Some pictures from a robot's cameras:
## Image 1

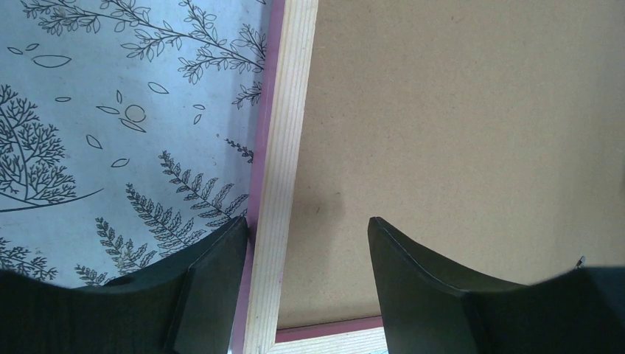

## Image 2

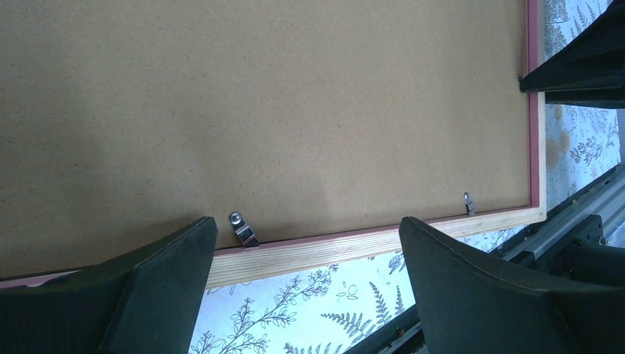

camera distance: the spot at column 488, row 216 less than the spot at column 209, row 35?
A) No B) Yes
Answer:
A
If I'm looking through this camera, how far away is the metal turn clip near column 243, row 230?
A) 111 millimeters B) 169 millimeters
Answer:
B
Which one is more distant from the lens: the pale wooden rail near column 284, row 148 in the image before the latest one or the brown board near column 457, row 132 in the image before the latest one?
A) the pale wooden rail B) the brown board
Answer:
B
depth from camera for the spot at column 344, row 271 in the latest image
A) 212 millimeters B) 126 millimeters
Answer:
A
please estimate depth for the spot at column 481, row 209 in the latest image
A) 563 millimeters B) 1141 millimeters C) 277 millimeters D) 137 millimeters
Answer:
C
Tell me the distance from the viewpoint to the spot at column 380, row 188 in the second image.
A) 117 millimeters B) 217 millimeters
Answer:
B
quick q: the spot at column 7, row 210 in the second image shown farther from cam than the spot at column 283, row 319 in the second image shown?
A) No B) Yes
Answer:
A
